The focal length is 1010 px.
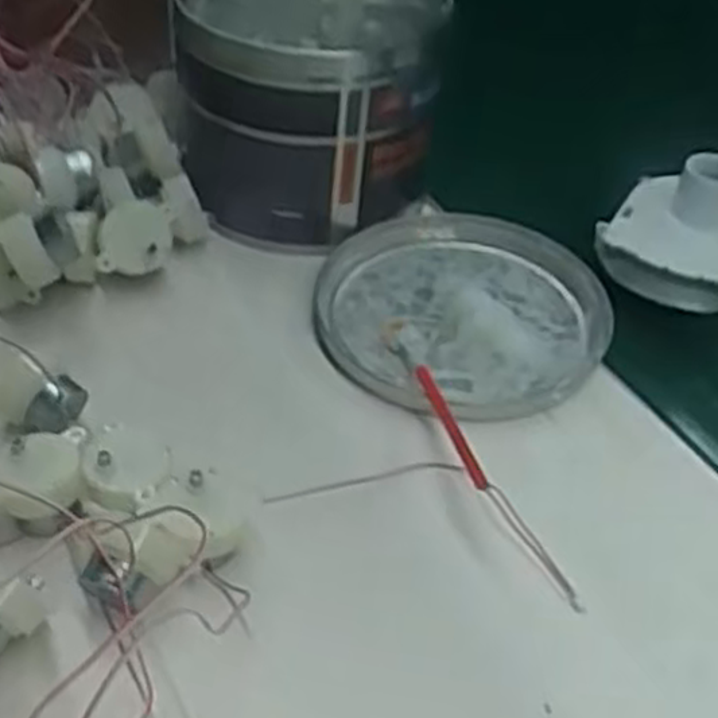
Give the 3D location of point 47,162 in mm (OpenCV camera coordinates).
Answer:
(-139, -87, 451)

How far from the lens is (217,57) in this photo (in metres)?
0.452

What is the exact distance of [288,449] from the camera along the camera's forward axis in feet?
1.278

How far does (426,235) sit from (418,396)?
12.3 cm

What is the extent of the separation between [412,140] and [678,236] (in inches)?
5.21

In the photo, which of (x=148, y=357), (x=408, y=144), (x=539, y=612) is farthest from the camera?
(x=408, y=144)

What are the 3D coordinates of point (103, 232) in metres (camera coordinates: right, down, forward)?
(-0.120, -0.059, 0.471)

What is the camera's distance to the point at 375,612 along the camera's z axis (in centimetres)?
35.4

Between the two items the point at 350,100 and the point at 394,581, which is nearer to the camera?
the point at 394,581

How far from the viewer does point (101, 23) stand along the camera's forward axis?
50.5cm

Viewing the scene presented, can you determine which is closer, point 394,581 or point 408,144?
point 394,581

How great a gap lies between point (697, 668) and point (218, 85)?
306mm

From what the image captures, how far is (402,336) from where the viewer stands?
452mm

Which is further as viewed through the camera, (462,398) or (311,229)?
(311,229)

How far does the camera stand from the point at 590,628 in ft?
1.163

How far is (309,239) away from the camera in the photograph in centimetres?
50.1

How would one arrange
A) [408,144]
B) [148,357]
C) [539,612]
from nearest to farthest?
[539,612] → [148,357] → [408,144]

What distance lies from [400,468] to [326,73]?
0.174 m

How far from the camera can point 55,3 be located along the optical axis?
493 mm

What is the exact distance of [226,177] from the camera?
0.482 m

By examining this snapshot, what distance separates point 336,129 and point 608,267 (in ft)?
0.465

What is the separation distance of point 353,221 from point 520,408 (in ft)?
0.418

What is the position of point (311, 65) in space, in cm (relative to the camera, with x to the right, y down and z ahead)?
(-2.1, -12.5, 44.4)
